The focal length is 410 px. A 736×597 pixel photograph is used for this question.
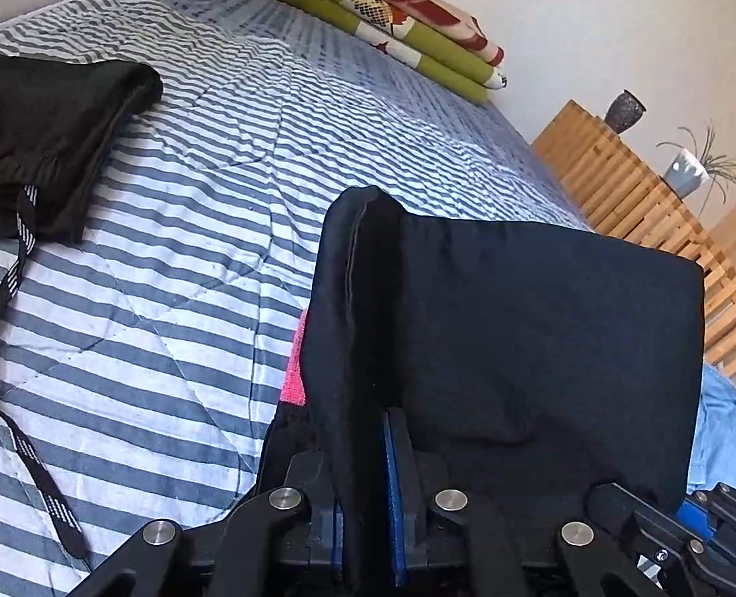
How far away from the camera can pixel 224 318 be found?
23.8 cm

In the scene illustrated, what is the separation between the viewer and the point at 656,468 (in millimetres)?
133

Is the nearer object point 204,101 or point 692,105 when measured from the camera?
point 204,101

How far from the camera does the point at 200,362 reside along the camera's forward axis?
0.694ft

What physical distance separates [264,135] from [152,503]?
36.5 centimetres

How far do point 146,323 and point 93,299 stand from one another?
3.6 cm

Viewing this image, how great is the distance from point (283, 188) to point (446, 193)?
0.271 metres

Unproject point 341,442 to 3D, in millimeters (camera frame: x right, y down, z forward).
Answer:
(-7, 37, 100)

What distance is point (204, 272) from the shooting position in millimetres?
252

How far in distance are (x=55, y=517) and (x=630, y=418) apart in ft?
0.831

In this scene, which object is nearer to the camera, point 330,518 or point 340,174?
point 330,518

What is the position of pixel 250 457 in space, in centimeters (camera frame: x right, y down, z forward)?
(-6.1, 8.2, 19.3)

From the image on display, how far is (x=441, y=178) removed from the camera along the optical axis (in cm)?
57.4

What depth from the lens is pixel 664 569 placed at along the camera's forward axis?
0.327 feet

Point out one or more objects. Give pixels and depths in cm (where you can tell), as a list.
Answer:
- striped bed (151,281): 22.5 cm
- pants (533,335)

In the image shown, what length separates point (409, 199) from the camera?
47.4 cm

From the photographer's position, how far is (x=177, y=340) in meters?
0.212

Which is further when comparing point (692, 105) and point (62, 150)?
point (692, 105)
